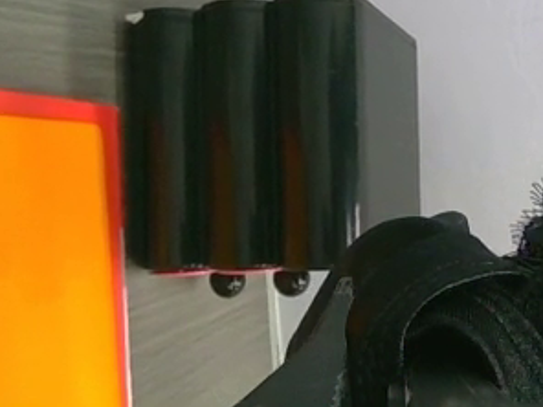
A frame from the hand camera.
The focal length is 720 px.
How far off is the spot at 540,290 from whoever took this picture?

roughly 120mm

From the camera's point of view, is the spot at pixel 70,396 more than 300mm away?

yes

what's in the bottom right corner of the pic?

It's a bunched-up piece of black fabric or strap-like material.

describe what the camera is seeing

A glossy black object with three rounded ridges sits on a grey wood-grain surface beside an orange panel edged in red, with black fabric-like material at lower right and a pale surface behind.

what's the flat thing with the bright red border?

It looks like a flat orange panel or tray with a red rim, but I can't tell exactly what it is.

